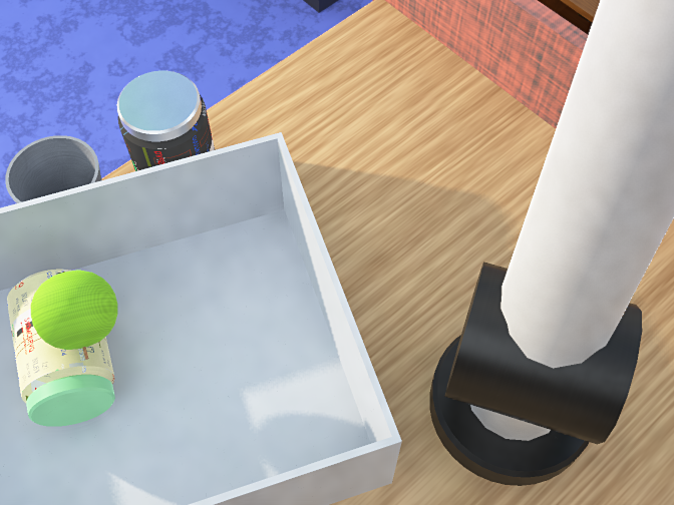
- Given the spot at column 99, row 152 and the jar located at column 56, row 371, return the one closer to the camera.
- the jar located at column 56, row 371
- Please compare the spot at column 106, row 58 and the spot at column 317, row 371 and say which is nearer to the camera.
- the spot at column 317, row 371
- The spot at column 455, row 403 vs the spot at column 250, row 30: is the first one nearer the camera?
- yes
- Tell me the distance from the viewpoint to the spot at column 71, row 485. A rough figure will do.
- 68 centimeters
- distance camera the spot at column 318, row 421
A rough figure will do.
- 71 centimeters
